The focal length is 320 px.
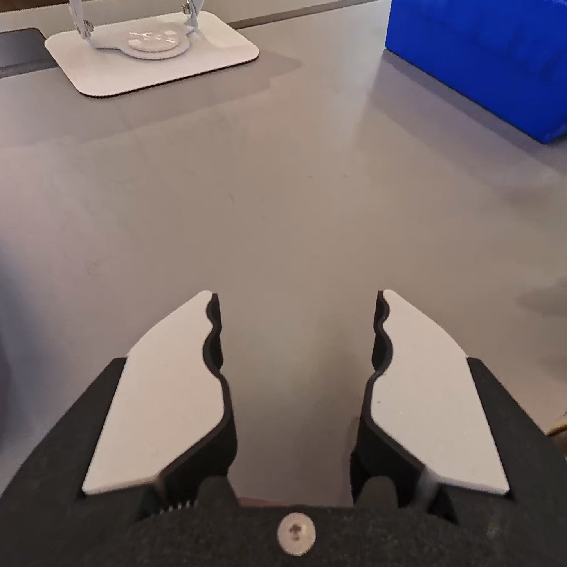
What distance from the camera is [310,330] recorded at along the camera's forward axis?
8.32 inches

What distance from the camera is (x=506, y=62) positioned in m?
0.345

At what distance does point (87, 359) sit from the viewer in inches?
7.80

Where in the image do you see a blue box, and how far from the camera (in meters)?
(495, 45), 0.348 meters

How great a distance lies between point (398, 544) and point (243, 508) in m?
0.025

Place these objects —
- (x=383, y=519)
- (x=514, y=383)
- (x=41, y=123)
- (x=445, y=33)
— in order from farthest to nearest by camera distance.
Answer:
(x=445, y=33) → (x=41, y=123) → (x=514, y=383) → (x=383, y=519)

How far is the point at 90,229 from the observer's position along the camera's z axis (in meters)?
0.263

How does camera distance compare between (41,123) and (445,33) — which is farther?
(445,33)

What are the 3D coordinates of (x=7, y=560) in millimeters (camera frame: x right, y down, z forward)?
(-43, 44, 48)

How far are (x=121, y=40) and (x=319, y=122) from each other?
0.277m

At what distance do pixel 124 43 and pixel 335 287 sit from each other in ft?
1.385

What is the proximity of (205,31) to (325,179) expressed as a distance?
0.329 metres

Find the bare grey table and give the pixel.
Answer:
(291, 191)

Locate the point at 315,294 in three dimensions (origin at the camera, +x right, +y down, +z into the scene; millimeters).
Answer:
(24, 10, 229)

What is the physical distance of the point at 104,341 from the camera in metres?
0.206

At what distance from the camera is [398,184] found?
11.93 inches

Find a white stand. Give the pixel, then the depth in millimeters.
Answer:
(153, 53), 419 millimeters

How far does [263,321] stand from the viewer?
0.706 feet

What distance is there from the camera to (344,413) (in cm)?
17.8

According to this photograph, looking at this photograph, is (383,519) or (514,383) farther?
(514,383)
